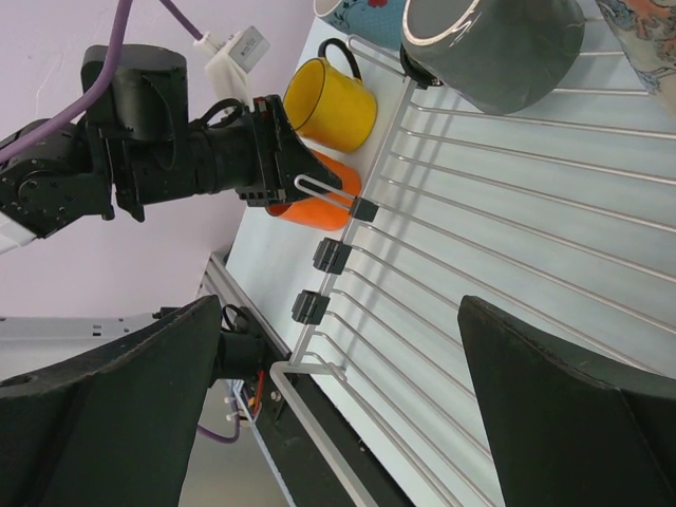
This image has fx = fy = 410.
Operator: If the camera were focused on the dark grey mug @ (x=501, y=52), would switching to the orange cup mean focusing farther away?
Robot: Yes
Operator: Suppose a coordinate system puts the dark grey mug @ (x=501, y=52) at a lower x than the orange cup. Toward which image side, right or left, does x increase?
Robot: Left
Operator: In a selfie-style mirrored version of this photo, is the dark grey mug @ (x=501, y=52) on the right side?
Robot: No
